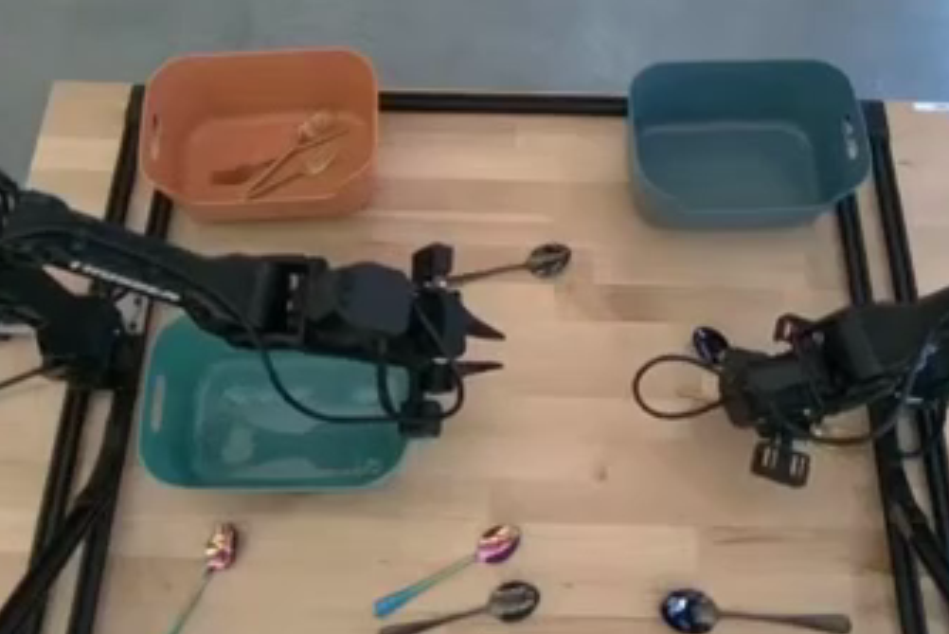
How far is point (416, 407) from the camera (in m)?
0.82
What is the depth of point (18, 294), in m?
0.79
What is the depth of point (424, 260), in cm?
86.5
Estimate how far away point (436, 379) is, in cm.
83.7
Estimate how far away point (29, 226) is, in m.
0.67
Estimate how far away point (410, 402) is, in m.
0.83
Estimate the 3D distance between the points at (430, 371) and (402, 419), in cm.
5.3
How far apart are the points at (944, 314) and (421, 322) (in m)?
0.44
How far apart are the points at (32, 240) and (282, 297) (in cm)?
19.8
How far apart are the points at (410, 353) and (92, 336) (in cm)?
34.2
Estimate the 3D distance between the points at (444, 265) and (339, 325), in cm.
14.7
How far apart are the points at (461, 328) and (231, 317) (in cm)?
19.5
